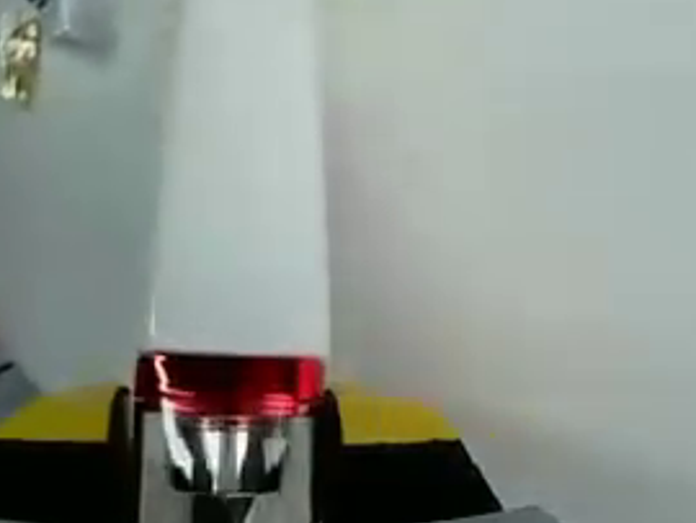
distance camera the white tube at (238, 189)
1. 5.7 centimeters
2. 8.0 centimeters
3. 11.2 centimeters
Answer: 3
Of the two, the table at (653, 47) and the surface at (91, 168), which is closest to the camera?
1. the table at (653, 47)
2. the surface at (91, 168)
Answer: 1
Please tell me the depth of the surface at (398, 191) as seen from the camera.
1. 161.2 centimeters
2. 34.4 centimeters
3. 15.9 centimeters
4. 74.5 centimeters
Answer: 3
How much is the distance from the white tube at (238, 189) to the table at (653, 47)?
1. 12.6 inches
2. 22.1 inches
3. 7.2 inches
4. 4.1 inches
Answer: 4
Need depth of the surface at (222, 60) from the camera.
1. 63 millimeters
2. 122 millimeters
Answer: 2
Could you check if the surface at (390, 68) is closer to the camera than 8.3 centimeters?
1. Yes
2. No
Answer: 2
